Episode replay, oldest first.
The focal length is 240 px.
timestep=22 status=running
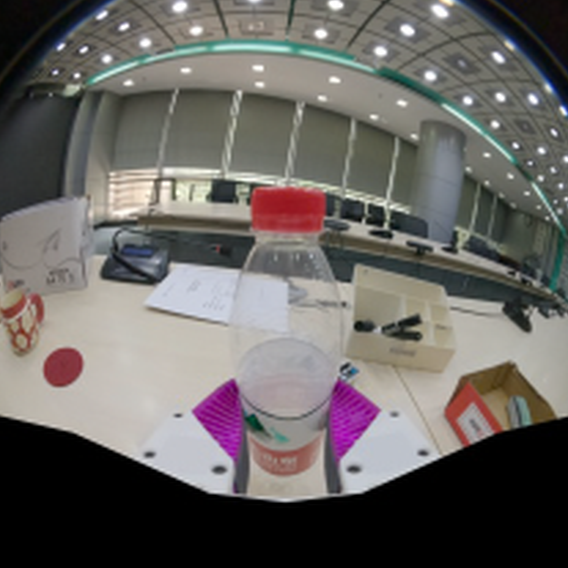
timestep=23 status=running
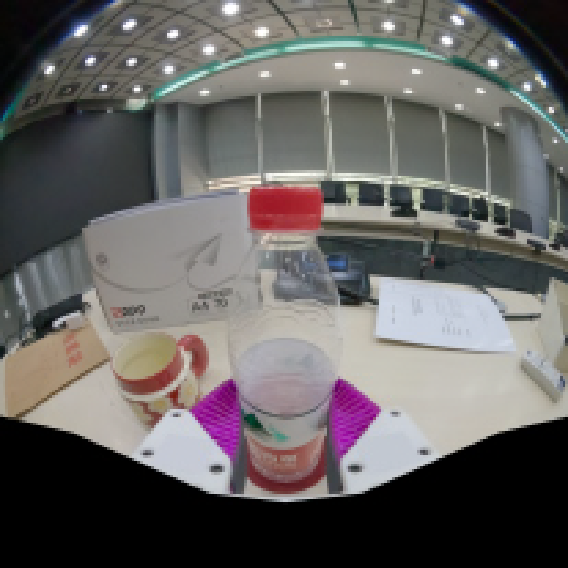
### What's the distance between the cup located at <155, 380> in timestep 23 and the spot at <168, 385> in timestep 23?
17 mm

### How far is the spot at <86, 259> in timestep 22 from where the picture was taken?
446 mm

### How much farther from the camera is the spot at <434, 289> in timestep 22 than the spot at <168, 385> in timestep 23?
278 mm

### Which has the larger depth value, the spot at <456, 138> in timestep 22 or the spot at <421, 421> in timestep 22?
the spot at <456, 138> in timestep 22

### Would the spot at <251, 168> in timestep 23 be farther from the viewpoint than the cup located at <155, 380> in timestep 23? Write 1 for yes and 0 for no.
1

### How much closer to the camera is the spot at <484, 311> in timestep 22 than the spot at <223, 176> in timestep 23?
4032 mm

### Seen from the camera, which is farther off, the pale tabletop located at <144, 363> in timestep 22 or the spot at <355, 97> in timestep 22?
the spot at <355, 97> in timestep 22

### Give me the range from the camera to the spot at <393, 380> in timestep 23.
271 mm

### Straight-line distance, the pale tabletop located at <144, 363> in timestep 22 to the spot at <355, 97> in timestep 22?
4892 mm

